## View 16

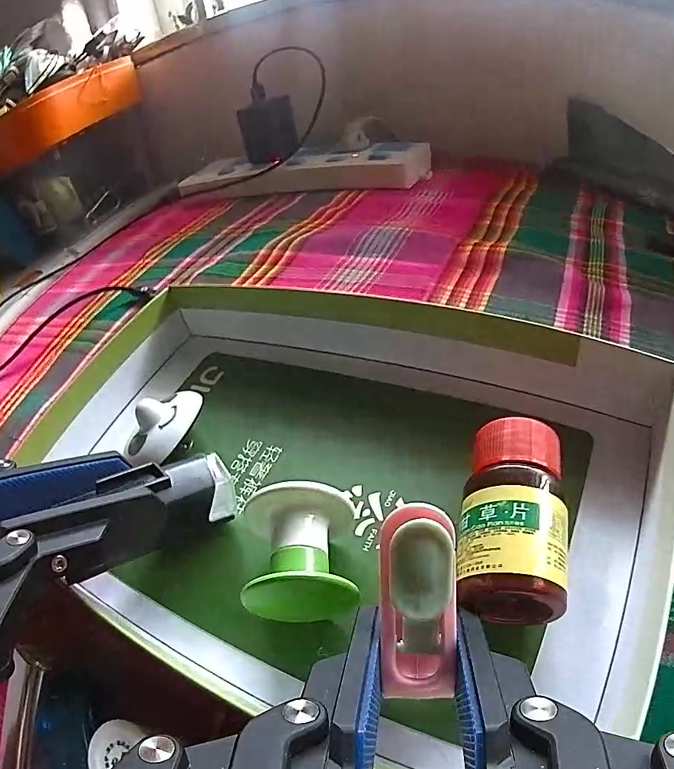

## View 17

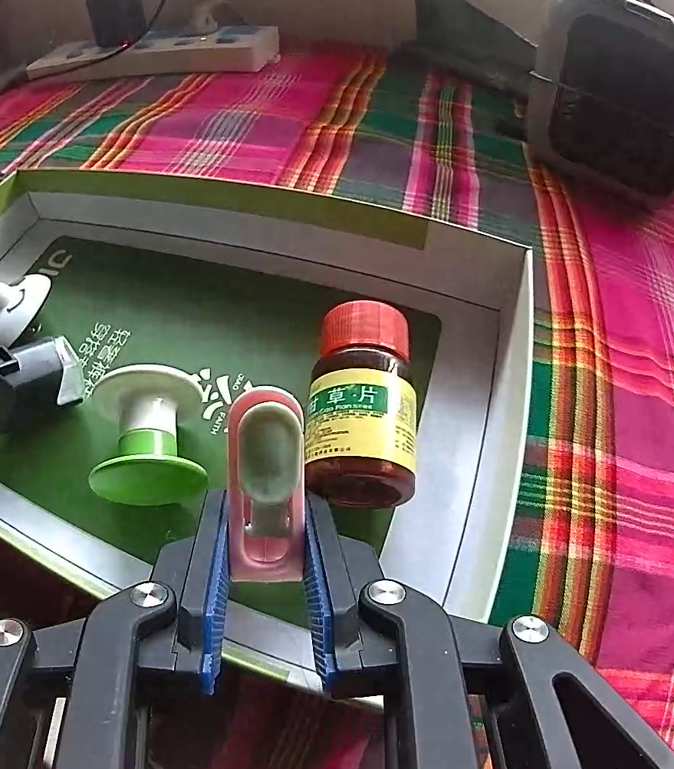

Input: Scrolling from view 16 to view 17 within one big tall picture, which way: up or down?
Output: down
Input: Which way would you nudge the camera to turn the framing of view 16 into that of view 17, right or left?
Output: right
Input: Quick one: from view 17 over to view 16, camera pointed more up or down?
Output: up
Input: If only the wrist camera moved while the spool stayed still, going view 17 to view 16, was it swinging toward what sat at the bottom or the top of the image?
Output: the top
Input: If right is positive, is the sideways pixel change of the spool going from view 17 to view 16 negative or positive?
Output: positive
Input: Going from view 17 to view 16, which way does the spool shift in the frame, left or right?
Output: right
